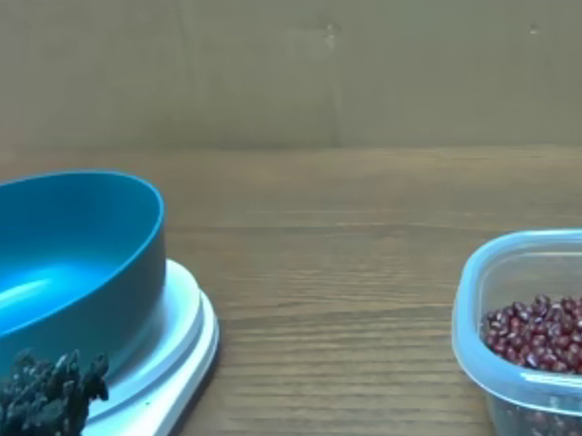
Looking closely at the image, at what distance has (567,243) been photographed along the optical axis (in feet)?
1.051

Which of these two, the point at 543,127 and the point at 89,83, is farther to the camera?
the point at 89,83

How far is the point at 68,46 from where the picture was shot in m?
0.696

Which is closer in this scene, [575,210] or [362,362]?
[362,362]

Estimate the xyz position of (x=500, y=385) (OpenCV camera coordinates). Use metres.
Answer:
(0.083, 0.067, 0.251)

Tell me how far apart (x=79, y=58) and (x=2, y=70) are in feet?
0.317

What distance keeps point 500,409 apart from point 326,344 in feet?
0.470

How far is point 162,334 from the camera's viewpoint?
1.213 feet

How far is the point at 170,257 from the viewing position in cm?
51.6

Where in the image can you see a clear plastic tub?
(565,417)

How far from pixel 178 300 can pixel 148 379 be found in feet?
0.196

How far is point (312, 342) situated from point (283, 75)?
321mm

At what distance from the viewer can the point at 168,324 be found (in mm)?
377

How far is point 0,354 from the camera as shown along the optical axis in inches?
11.15

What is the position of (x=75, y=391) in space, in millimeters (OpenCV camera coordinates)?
(-31, 25, 102)

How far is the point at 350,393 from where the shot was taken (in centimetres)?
35.5

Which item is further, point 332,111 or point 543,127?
point 332,111

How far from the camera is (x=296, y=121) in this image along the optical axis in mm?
654
